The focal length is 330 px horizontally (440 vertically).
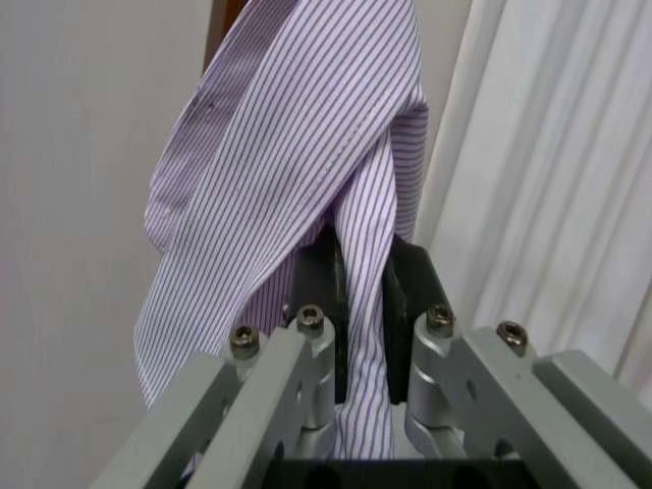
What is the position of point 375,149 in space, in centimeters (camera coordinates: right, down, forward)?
(1.8, -2.5, 11.5)

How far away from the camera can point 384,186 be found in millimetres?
112

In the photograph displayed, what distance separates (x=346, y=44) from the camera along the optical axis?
115 millimetres

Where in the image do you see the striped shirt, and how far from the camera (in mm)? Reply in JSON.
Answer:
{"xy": [295, 173], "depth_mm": 122}

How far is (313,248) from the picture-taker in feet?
0.392

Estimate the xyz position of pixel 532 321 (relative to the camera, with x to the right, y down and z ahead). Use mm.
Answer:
(283, 75, 442)

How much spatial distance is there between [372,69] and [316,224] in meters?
0.046

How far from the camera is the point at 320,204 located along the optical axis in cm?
11.8

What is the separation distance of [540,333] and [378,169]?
0.433 m

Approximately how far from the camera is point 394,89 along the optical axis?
0.113 m

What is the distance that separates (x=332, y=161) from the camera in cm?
11.6

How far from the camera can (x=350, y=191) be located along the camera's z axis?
0.115m

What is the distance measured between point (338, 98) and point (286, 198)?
33mm

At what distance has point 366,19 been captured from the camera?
0.376 ft
